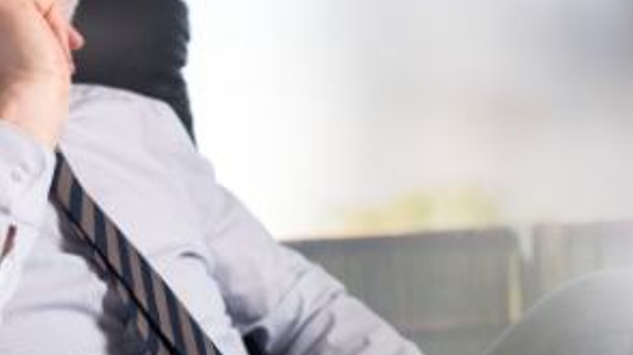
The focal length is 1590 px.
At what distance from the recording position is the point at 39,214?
1030 millimetres

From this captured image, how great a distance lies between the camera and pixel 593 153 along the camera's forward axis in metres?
2.82

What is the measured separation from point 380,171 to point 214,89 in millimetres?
394

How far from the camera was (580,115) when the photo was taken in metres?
2.70

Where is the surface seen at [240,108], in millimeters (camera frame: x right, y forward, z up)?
(-133, 2770, 120)

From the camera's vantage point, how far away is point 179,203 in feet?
4.54

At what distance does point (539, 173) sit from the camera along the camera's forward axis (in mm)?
2936

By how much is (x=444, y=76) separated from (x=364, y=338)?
1.70 m

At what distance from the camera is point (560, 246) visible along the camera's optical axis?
2.82 meters

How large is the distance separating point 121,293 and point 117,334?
0.04 metres

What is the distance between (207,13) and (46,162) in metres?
1.68

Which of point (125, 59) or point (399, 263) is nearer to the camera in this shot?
point (125, 59)

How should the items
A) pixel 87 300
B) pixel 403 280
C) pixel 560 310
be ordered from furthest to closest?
pixel 403 280
pixel 87 300
pixel 560 310

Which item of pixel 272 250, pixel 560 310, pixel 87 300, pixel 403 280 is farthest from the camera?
pixel 403 280

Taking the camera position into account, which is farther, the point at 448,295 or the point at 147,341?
the point at 448,295

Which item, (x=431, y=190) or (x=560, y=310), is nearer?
(x=560, y=310)

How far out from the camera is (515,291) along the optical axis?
2846 mm

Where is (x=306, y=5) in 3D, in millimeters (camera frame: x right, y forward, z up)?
(-18, 2854, 307)

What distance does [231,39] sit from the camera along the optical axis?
2736mm

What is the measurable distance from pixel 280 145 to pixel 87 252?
162 centimetres

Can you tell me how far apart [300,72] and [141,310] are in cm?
172

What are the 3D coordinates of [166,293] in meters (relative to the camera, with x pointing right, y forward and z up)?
(-0.11, 1.17, -0.09)

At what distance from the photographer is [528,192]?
9.43 ft
